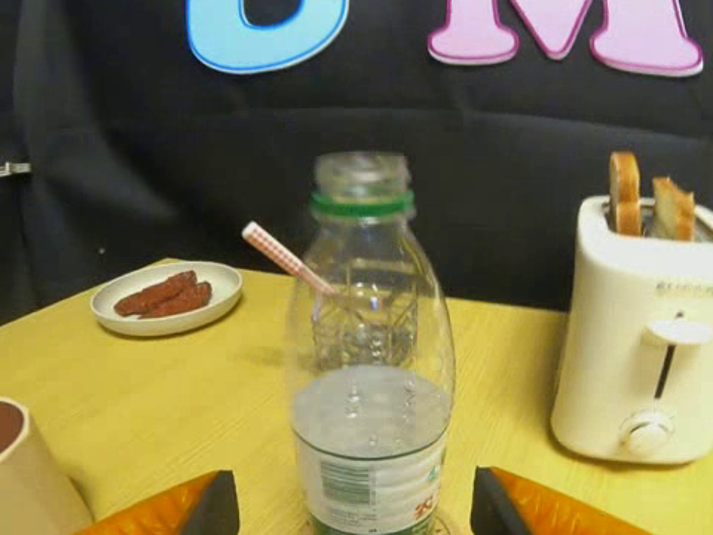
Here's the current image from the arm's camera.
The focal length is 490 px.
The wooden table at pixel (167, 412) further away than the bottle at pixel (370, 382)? yes
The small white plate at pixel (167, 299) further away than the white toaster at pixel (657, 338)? yes
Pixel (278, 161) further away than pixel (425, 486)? yes
